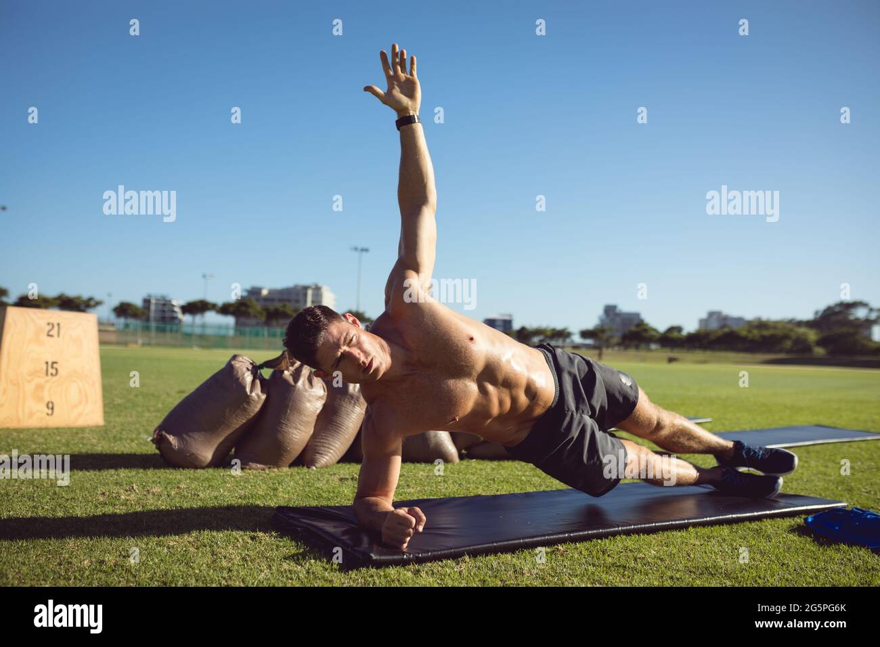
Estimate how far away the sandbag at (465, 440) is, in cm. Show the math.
Edge pixels: (452, 440), (482, 440)
Actual size ≈ 34.7 cm
Size in the image = 482 − 452 = 30 px
Focal length ≈ 590 px
Depth = focal length × actual size ÷ size in the image = 590 × 34.7 ÷ 30 = 682.4 cm
